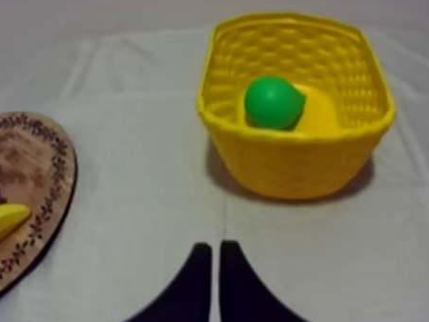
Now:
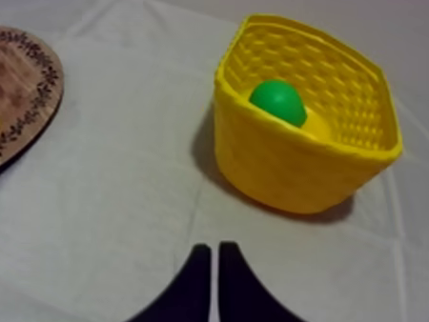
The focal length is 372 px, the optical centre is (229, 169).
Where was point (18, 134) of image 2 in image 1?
[50, 213]
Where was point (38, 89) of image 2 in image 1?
[53, 163]
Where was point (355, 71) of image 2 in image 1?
[335, 38]
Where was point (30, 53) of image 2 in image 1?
[35, 131]
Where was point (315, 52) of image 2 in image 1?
[291, 34]
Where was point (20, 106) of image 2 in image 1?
[43, 185]
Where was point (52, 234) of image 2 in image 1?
[108, 291]
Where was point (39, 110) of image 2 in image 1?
[61, 183]
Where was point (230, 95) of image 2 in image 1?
[215, 123]
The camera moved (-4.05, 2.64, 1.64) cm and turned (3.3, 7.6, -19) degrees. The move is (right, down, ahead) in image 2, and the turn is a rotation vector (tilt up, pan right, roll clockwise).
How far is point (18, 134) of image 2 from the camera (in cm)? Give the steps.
Match in image 1: (50, 213)
Lens distortion: too large to triangulate
Depth: about 30.9 cm
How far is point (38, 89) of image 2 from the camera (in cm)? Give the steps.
Match in image 1: (53, 163)
Lens distortion: too large to triangulate
Depth: about 35.5 cm
